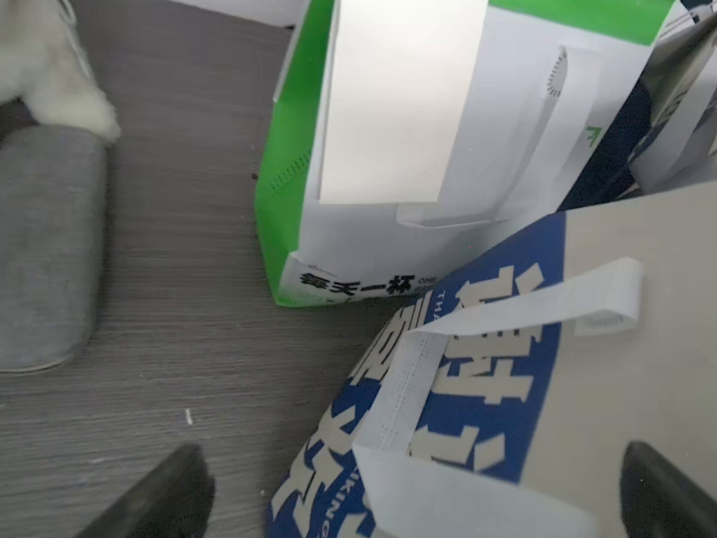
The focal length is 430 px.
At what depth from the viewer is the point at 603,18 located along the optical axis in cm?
19.5

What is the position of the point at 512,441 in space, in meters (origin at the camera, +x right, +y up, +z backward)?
(0.054, -0.055, -0.148)

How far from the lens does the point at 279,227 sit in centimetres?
27.2

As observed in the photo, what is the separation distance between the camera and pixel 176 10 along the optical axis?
0.430m

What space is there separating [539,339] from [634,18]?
171mm

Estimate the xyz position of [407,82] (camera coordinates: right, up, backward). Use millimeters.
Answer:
(23, 79, -183)

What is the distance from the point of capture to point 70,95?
1.007 ft

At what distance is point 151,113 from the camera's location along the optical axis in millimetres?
378

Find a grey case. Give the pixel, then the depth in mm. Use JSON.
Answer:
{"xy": [34, 252], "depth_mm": 271}

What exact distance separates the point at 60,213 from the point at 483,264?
260mm

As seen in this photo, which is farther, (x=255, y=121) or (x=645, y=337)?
(x=255, y=121)

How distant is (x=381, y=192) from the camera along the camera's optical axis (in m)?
0.218

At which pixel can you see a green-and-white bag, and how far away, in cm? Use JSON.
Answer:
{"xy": [531, 138], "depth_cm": 22.5}

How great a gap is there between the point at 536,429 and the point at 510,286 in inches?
2.54

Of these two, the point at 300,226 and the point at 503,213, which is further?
the point at 503,213

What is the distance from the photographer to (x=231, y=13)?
0.451 meters

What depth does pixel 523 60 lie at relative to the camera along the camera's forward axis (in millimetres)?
197

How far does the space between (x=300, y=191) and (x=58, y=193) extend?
17.2 cm

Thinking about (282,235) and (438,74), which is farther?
(282,235)
